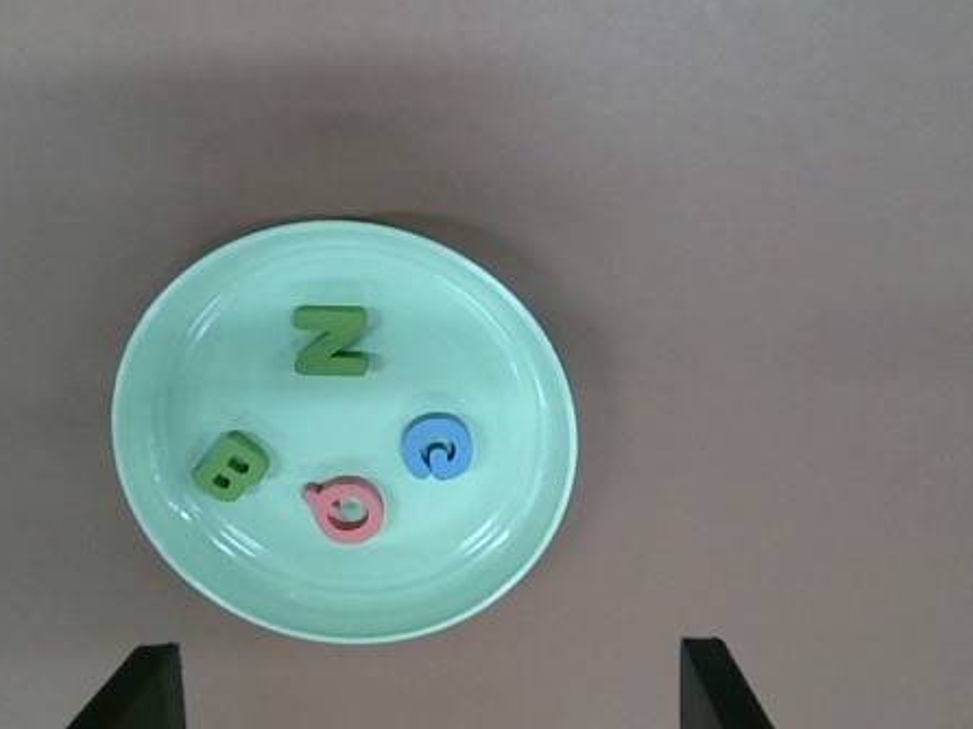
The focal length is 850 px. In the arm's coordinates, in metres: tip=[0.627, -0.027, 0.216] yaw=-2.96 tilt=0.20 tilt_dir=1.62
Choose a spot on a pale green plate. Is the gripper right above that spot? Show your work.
Pale green plate: pixel (454, 345)
Going straight down, the gripper lands at: (469, 332)
Error right in the image ~ -0.006 m
Error up in the image ~ -0.007 m
Image right, in the arm's axes = (cos(yaw), sin(yaw)) = (cos(-2.96), sin(-2.96)) = (-0.984, -0.181)
Image up, in the arm's axes = (-sin(yaw), cos(yaw)) = (0.181, -0.984)
Move = error right * image right + error up * image up = -0.006 * (-0.984, -0.181) + (-0.007) * (0.181, -0.984) = (0.005, 0.008) m
Goal = tip + move = (0.627, -0.027) + (0.005, 0.008) = (0.632, -0.019) m
Distance to move = sqrt(0.005**2 + 0.008**2) = 0.009 m
Lined up (within 0.02 m)? 0.009 < 0.02, so yes
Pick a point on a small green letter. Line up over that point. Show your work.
Small green letter: pixel (323, 356)
Going straight down, the gripper lands at: (469, 332)
Error right in the image ~ -0.063 m
Error up in the image ~ -0.009 m
Image right, in the arm's axes = (cos(yaw), sin(yaw)) = (cos(-2.96), sin(-2.96)) = (-0.984, -0.181)
Image up, in the arm's axes = (-sin(yaw), cos(yaw)) = (0.181, -0.984)
Move = error right * image right + error up * image up = -0.063 * (-0.984, -0.181) + (-0.009) * (0.181, -0.984) = (0.060, 0.020) m
Goal = tip + move = (0.627, -0.027) + (0.060, 0.020) = (0.687, -0.007) m
Distance to move = sqrt(0.060**2 + 0.020**2) = 0.063 m
Lined up before the move (within 0.02 m)? 0.063 >= 0.02, so no
